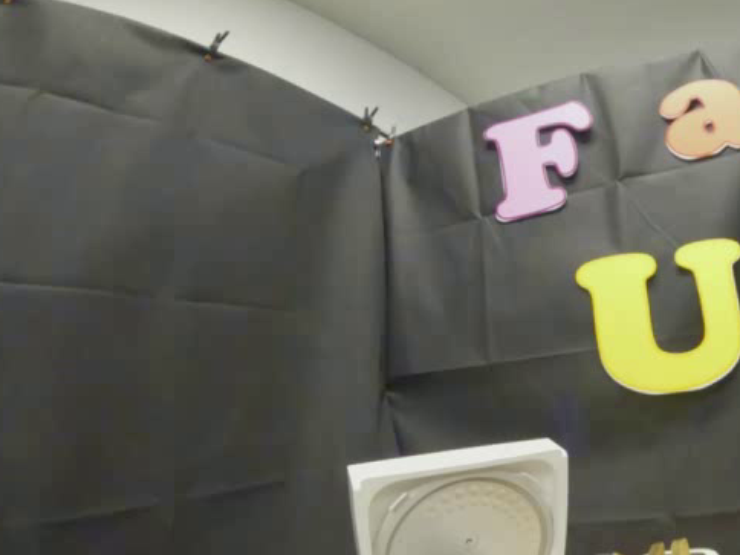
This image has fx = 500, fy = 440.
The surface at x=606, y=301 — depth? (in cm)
Close to 94.3 cm.
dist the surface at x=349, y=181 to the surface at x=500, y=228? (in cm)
51.6 cm
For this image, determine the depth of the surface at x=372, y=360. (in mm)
1270 mm.
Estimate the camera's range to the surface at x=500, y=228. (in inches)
Somewhere near 47.7 in.
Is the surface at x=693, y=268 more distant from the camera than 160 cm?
no
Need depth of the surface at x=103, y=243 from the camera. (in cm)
85.6 cm from the camera.
